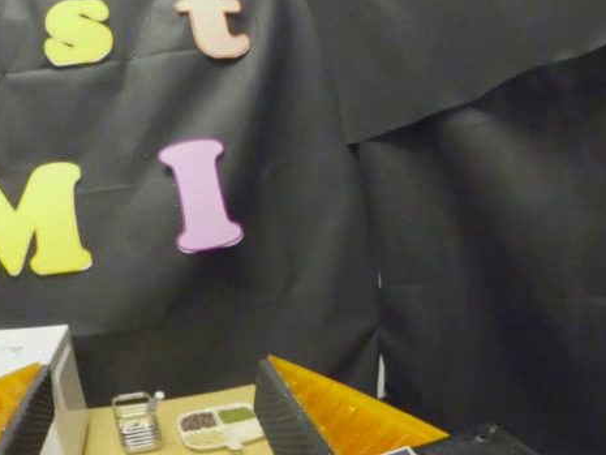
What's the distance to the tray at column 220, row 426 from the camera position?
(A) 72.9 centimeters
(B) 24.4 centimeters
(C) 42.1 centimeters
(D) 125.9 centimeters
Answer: (A)
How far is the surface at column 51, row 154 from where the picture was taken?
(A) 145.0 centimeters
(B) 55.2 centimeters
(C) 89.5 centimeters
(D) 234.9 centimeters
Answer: (C)
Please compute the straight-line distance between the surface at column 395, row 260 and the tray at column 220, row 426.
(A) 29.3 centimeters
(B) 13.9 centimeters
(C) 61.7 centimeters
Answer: (C)
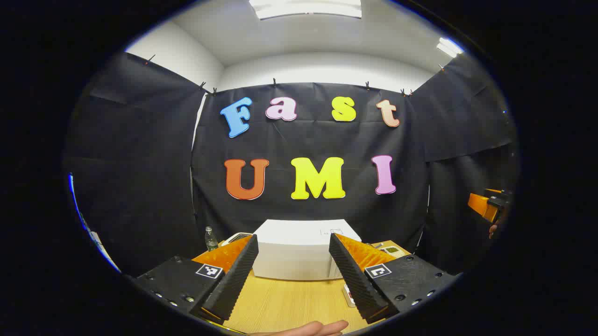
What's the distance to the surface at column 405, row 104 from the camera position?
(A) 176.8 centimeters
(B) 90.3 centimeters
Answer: (B)
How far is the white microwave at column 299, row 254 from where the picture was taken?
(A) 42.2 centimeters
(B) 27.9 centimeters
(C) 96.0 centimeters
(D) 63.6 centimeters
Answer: (A)
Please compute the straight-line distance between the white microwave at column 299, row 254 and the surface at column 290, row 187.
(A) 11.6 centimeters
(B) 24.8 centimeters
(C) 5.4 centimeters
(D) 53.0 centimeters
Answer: (D)
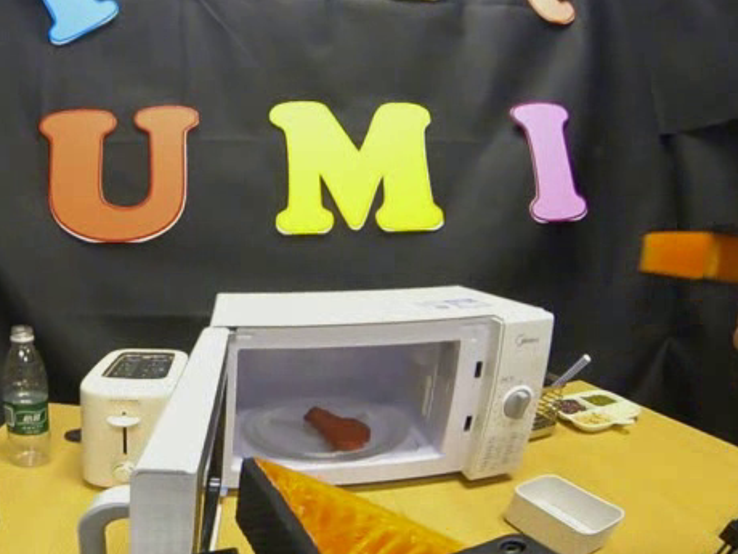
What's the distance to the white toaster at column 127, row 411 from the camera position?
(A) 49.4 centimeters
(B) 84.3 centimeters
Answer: (A)
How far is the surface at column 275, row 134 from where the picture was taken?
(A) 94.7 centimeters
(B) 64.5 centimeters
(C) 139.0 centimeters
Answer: (A)
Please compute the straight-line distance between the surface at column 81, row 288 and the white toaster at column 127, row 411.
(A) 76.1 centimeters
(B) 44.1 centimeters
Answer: (B)
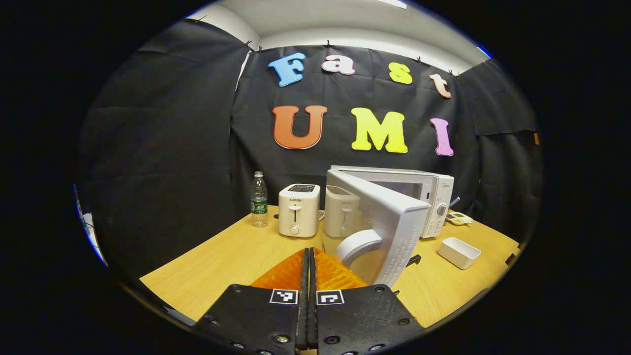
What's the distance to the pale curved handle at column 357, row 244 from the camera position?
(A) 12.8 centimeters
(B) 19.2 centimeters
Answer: (A)
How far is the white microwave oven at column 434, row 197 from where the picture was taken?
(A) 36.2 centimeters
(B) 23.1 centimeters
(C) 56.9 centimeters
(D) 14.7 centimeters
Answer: (A)
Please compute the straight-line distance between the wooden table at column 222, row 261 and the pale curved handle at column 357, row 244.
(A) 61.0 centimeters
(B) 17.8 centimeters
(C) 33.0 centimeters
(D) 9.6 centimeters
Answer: (C)
